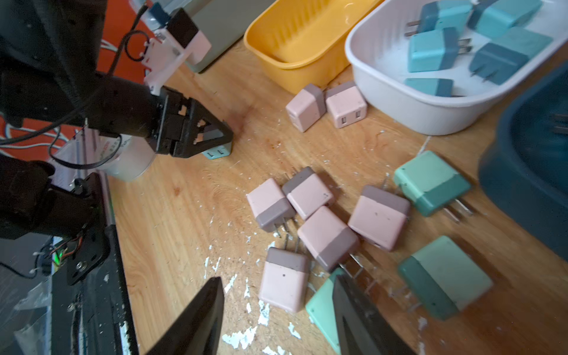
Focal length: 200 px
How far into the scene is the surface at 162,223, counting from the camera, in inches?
11.8 in.
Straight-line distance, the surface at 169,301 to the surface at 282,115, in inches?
10.9 in.
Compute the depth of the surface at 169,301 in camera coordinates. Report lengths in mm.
243 mm.
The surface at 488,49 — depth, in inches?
8.4 in.
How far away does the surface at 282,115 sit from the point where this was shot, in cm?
31.2 cm.
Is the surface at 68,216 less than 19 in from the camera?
Yep.
